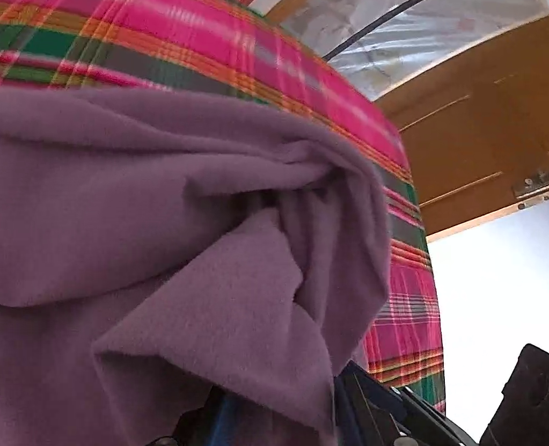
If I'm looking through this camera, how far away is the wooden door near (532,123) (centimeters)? Its depth is about 90.8 centimeters.
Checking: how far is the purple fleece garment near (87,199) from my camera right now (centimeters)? The purple fleece garment near (87,199) sits about 12.6 centimeters away.
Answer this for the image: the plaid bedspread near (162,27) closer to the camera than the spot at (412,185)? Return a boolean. True
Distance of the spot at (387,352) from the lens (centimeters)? It's roughly 27.8 centimeters from the lens.
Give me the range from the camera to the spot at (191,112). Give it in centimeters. About 14.2 centimeters.
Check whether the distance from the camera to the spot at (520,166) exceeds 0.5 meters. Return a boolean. True
